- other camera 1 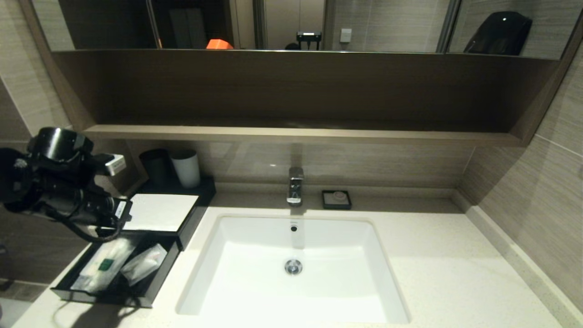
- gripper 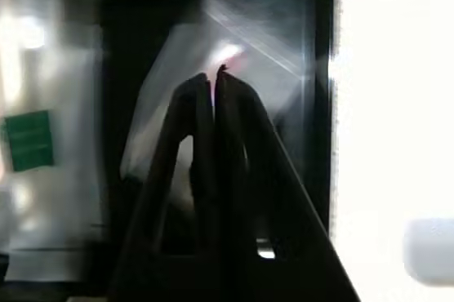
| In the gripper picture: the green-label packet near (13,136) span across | 0.02 m |
